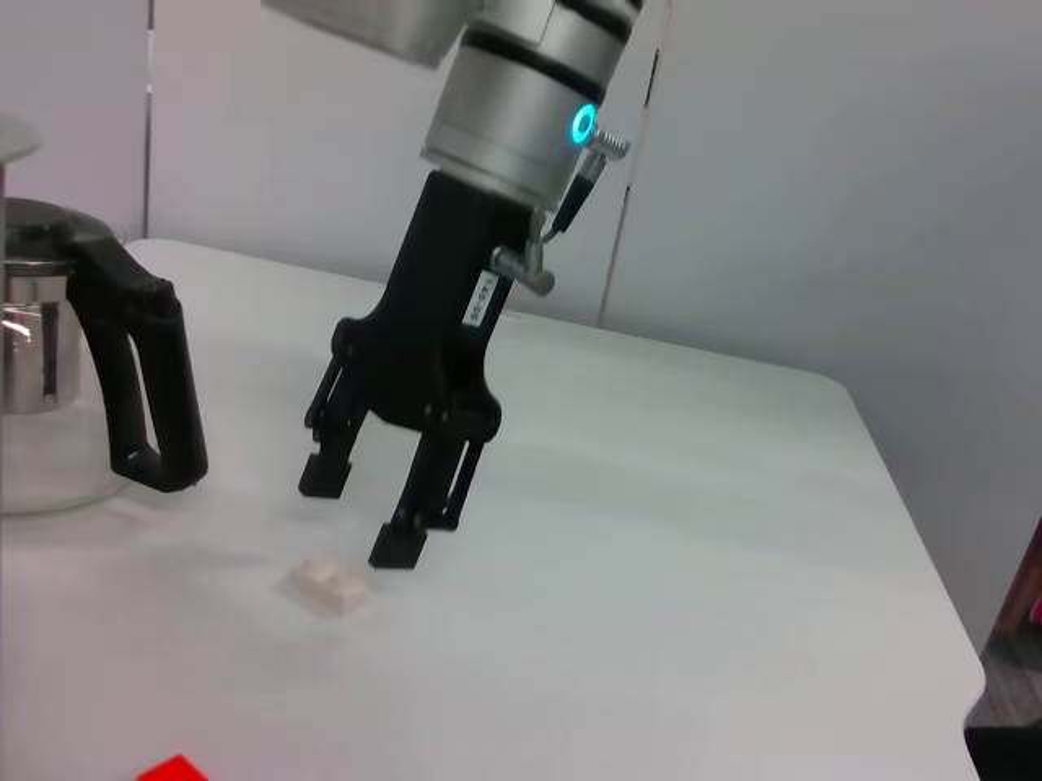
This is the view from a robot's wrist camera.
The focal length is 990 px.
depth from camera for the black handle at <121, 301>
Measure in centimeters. Maybe 40.1 cm.
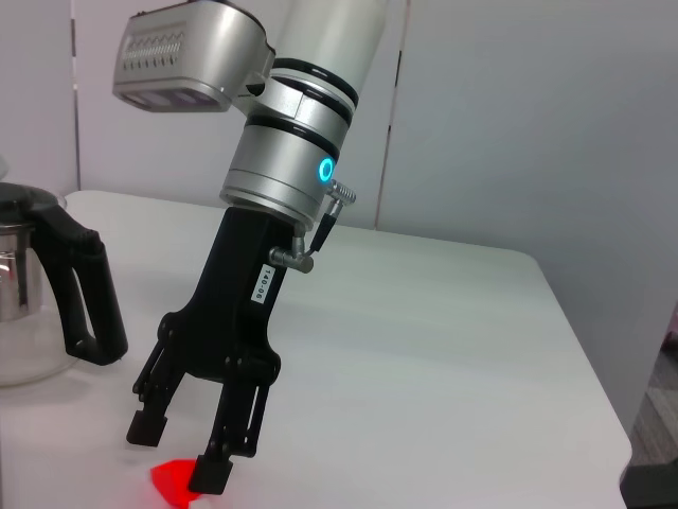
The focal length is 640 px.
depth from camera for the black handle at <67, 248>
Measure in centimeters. Maybe 40.8 cm.
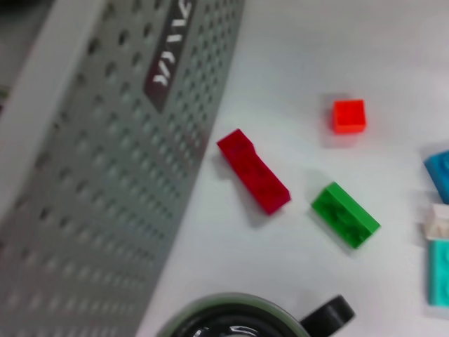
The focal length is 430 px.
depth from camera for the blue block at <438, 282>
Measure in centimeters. Maybe 20.6 cm.
